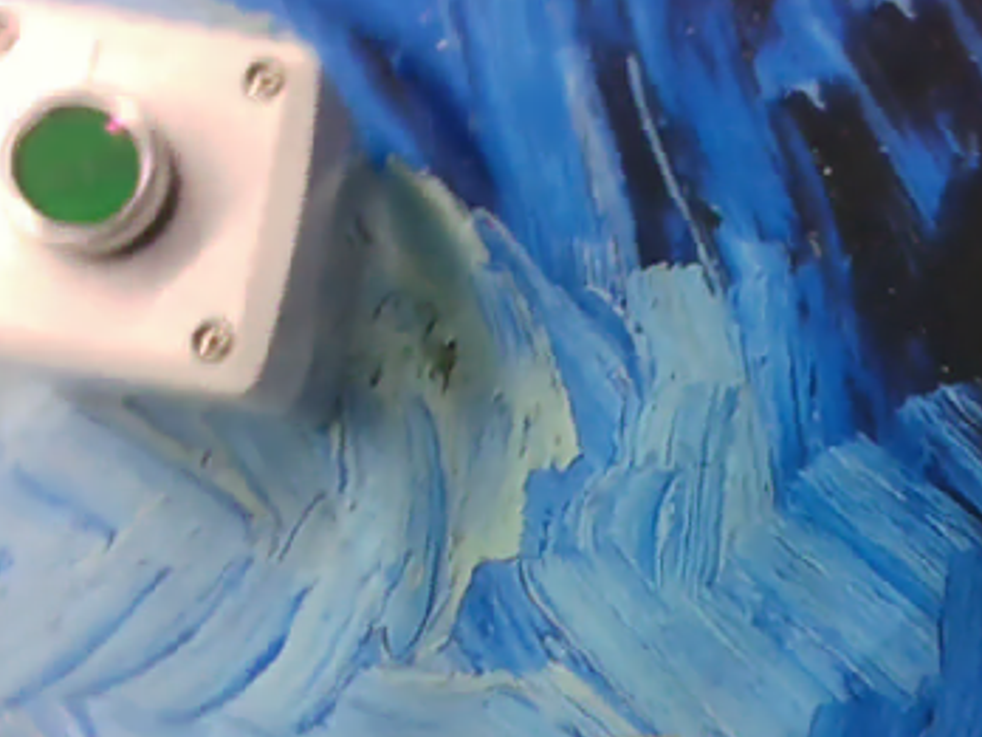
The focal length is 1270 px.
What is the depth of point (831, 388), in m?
0.308
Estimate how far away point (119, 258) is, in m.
0.230
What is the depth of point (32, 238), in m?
0.227
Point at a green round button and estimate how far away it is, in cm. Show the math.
Location: (77, 156)
Opposite edges: (35, 124), (120, 209)
Apparent size = √((120 - 35)² + (209 - 124)²) = 120 px
Actual size ≈ 2.0 cm
Depth = focal length · actual size / apparent size = 1270 · 2.0 / 120 = 21.2 cm
